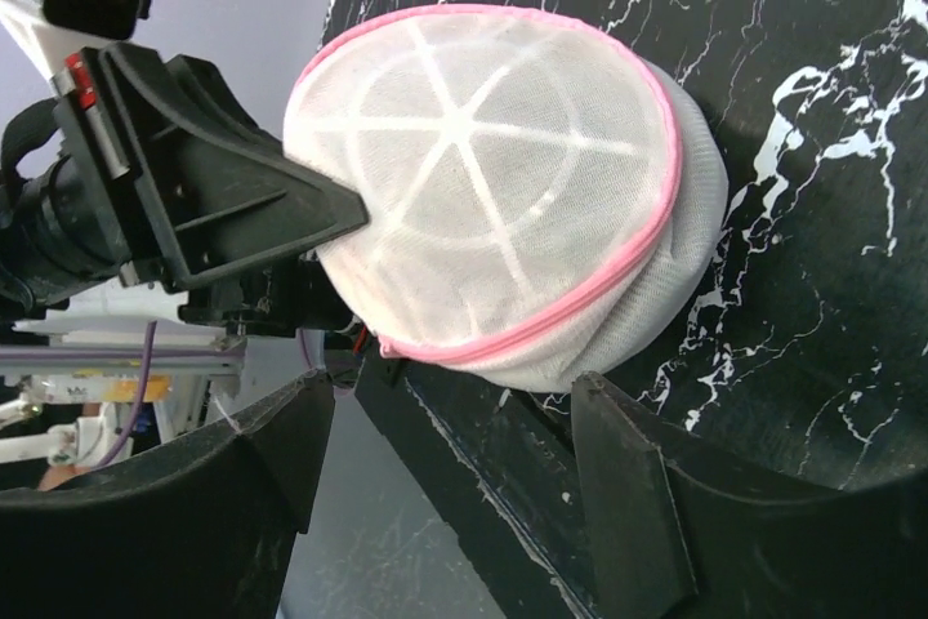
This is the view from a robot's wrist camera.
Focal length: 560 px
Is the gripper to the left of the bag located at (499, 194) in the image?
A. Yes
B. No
A
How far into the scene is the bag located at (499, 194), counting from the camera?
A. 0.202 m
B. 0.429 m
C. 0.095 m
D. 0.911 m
A
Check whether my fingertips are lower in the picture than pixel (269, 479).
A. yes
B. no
B
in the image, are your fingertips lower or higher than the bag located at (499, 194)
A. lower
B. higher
A
